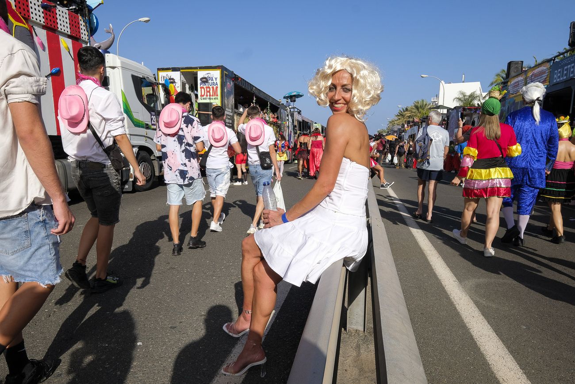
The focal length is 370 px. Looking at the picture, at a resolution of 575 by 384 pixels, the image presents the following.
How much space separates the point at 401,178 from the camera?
15.2 m

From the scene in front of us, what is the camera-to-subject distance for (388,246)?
252 centimetres

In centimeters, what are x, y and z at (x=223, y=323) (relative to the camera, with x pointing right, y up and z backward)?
(-50, -104, -290)

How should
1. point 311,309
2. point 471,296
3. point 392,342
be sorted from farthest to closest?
1. point 471,296
2. point 311,309
3. point 392,342

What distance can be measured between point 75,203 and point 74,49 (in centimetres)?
323

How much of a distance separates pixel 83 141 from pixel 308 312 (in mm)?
2434

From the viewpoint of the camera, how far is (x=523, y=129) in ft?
16.8

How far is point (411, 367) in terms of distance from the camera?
1141mm

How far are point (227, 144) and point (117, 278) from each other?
2.71 metres

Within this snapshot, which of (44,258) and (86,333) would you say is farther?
(86,333)

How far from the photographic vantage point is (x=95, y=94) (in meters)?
3.20

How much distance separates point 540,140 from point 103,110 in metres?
5.43

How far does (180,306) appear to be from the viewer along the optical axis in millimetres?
3178

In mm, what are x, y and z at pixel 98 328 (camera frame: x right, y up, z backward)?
(-1433, -1038, -2791)

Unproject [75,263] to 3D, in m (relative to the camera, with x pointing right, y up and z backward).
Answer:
(-1.86, -0.63, -3.23)

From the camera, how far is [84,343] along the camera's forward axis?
2602 millimetres

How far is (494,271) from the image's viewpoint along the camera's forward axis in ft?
13.9

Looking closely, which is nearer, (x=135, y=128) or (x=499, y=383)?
(x=499, y=383)

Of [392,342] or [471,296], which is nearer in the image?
[392,342]

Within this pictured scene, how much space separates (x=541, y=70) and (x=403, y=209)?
10.6 metres

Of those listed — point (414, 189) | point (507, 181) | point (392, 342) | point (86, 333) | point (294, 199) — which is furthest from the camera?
point (414, 189)

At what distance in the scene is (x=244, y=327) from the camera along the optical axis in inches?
103

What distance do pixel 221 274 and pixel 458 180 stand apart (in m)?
3.30
